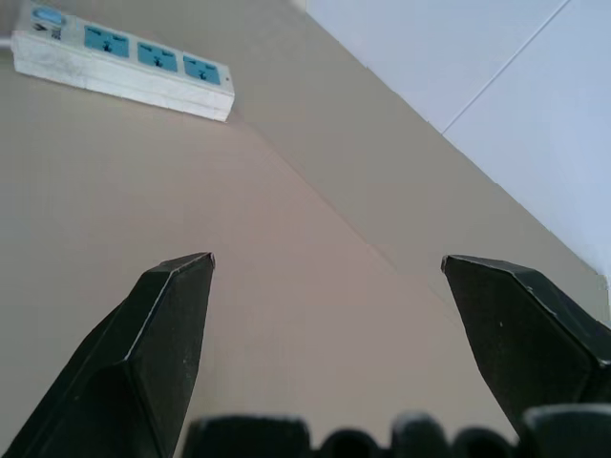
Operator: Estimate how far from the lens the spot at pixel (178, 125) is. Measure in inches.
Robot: The spot at pixel (178, 125) sits about 14.9 in away.
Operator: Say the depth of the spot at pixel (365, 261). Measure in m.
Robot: I'd estimate 0.397 m.
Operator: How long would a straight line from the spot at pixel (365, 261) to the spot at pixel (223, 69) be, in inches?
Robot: ~9.9 in
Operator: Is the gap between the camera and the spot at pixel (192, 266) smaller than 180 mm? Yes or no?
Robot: Yes
